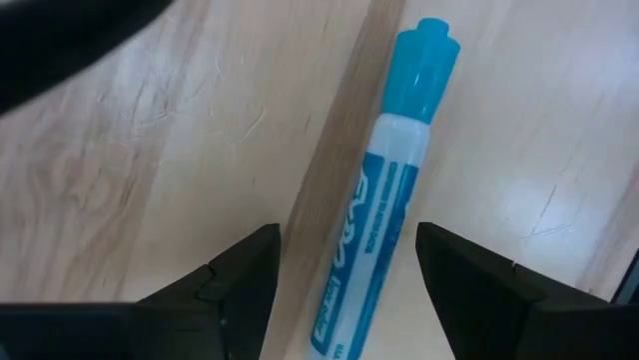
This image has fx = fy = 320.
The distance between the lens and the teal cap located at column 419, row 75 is 8.7 cm.
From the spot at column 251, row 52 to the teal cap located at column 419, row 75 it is 4.8 cm.
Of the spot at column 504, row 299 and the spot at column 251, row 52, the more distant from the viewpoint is the spot at column 251, row 52.
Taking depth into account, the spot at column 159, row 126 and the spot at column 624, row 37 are 15.3 cm apart.
